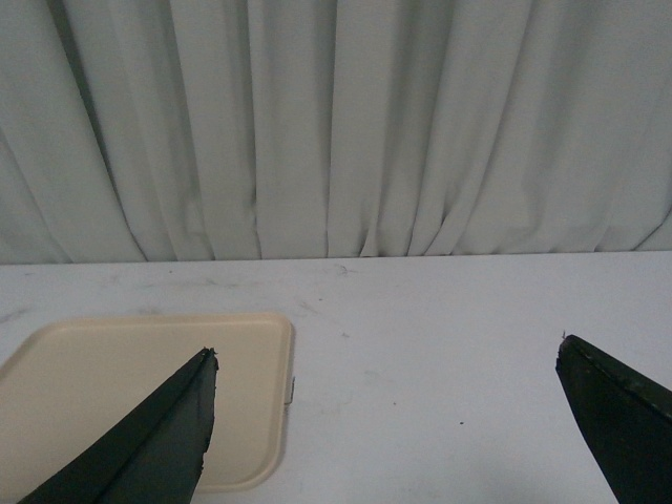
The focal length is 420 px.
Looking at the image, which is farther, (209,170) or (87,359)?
(209,170)

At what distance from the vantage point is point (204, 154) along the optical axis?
20.60 inches

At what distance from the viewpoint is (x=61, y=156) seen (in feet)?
1.726

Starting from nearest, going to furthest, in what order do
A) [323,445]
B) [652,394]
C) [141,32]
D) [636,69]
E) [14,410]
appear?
[652,394] → [323,445] → [14,410] → [141,32] → [636,69]

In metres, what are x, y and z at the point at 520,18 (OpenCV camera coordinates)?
(0.192, -0.250, 0.433)

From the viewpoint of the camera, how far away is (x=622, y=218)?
603mm

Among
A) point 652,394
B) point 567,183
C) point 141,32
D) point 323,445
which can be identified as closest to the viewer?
point 652,394

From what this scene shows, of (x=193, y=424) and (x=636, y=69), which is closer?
(x=193, y=424)

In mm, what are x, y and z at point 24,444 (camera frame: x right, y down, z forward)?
(-281, 169, 373)

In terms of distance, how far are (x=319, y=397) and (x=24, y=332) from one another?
381 millimetres

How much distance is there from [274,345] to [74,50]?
0.413 meters

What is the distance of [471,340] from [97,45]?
0.545m

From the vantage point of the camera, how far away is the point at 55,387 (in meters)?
0.428

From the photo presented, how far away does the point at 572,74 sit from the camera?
48.2 centimetres

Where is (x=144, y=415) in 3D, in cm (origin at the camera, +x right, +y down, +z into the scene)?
(-3.5, 2.8, 7.5)

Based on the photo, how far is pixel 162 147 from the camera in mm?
515

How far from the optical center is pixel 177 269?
2.050ft

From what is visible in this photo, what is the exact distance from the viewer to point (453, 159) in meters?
0.530

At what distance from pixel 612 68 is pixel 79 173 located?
26.12 inches

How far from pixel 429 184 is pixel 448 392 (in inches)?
10.44

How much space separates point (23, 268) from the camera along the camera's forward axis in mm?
636

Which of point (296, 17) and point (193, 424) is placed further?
point (296, 17)

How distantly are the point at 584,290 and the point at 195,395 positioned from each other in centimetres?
60.9
